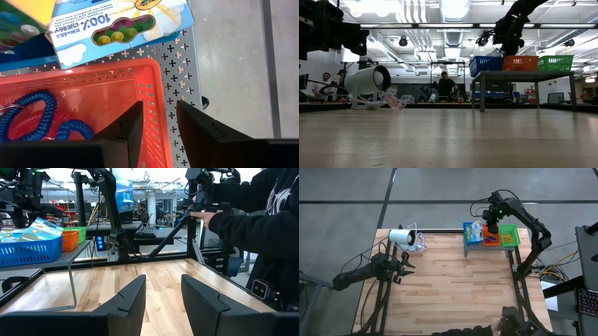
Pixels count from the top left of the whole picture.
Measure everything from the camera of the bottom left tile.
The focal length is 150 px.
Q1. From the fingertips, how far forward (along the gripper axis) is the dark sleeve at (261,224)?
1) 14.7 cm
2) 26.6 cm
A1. 2

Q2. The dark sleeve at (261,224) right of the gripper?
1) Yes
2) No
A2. 1

